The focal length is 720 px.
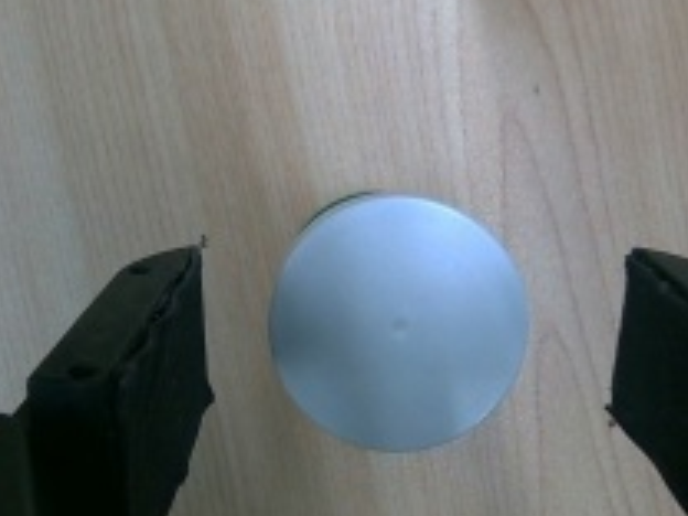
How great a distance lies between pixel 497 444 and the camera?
170 millimetres

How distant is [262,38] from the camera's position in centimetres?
15.8

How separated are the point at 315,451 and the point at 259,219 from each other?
5.5 cm

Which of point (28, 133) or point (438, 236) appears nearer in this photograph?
point (438, 236)

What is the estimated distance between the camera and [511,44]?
160 mm

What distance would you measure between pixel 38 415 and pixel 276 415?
0.336ft

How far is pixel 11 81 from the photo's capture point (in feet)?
0.52

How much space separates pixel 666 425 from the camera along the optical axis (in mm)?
88

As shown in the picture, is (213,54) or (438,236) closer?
(438,236)

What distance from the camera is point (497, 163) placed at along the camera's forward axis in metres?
0.16

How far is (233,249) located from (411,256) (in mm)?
66

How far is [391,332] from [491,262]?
0.060 ft

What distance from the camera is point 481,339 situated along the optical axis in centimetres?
11.0

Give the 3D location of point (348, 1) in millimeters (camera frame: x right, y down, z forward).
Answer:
(1, -57, 158)

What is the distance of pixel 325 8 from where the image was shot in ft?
0.52

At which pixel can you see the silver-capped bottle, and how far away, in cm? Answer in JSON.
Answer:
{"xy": [401, 319], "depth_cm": 10.9}

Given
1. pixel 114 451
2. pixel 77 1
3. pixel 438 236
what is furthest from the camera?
pixel 77 1

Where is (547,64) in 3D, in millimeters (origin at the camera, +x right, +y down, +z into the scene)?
(46, -44, 161)
